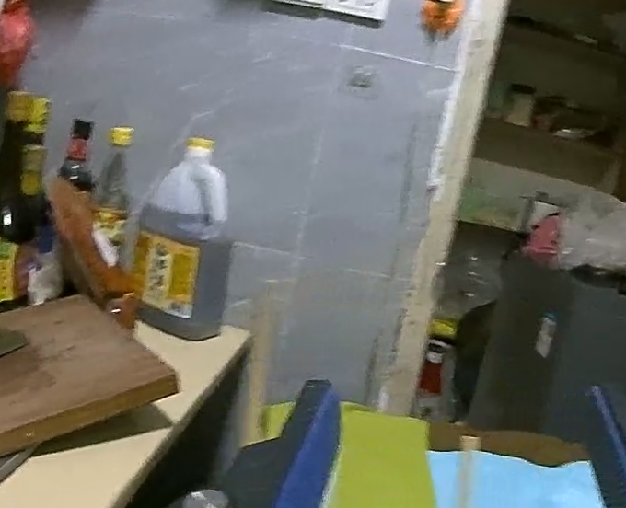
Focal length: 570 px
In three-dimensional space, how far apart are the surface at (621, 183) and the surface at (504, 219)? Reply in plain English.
That's roughly 18.8 in.
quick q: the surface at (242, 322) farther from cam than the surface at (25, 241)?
yes
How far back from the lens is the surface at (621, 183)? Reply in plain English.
About 73.4 in from the camera.
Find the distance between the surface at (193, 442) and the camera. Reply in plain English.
I'd say 33.1 in.
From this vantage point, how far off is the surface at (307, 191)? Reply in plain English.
Close to 30.8 in.
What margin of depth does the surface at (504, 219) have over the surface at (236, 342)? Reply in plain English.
The surface at (504, 219) is 47.6 in farther back.
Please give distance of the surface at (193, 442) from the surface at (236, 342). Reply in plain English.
~8.0 in
